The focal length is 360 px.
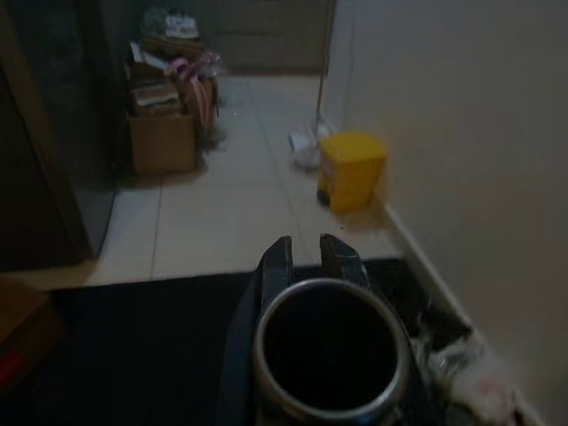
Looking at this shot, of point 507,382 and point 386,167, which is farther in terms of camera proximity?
point 386,167

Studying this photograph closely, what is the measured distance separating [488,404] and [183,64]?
169.3 cm

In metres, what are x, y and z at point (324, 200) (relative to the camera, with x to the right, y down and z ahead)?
(0.172, -0.051, 1.558)

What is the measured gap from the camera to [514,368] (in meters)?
0.91

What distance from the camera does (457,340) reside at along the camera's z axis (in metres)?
1.01

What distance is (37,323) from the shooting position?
0.91 metres

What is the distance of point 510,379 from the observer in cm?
90.5

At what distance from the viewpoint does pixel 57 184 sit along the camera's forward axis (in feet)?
3.38

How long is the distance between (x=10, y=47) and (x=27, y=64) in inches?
1.80

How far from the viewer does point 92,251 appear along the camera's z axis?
4.001ft

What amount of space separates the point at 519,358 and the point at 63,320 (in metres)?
1.24

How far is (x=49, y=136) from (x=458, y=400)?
1.25 m

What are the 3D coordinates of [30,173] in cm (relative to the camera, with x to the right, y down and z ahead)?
(-69.5, -10.8, 98.7)

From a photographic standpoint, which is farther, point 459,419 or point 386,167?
point 386,167

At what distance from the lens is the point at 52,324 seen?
95.8 cm

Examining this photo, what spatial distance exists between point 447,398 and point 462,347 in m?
0.15

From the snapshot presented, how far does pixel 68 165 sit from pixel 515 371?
1.34 m

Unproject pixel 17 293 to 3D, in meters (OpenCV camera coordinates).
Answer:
(-0.715, 0.215, 0.965)

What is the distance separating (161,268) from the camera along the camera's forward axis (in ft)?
4.09

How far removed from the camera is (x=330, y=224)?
1.49 meters
